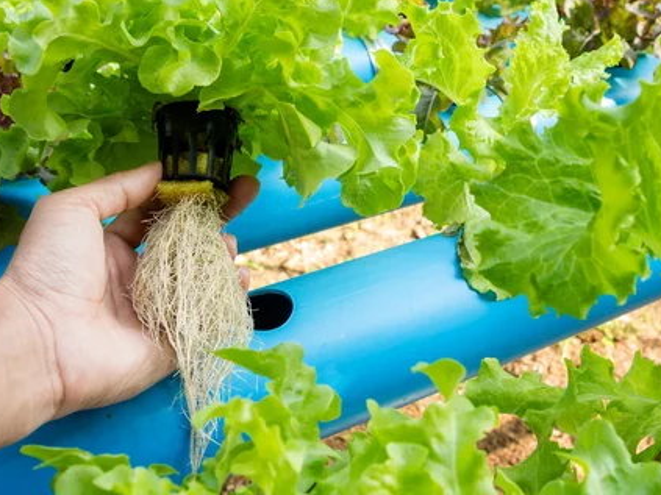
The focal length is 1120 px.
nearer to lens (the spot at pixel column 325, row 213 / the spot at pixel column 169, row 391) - the spot at pixel column 169, row 391
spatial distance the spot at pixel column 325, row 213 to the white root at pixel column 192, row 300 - 0.171 m
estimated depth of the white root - 0.516 m
